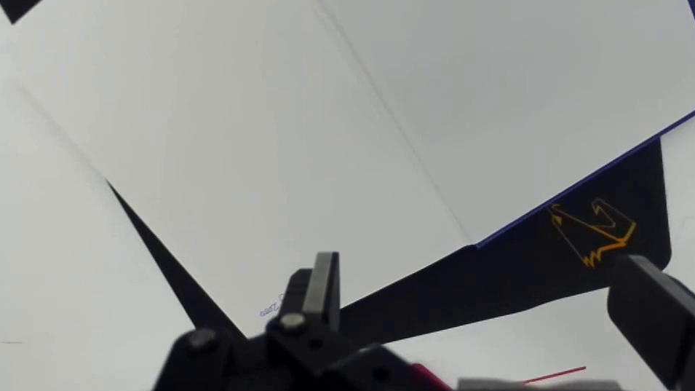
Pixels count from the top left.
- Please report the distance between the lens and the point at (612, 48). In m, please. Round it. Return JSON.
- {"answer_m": 0.29}
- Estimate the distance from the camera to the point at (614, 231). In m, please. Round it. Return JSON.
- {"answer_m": 0.35}
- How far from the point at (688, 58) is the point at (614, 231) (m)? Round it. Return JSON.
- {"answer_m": 0.12}
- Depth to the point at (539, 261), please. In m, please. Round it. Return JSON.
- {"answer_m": 0.36}
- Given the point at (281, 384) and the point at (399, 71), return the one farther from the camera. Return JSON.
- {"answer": "point at (399, 71)"}
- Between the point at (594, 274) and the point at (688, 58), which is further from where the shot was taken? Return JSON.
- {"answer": "point at (594, 274)"}
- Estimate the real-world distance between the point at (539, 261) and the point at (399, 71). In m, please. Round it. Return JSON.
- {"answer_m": 0.18}
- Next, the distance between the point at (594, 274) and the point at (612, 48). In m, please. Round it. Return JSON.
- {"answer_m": 0.16}
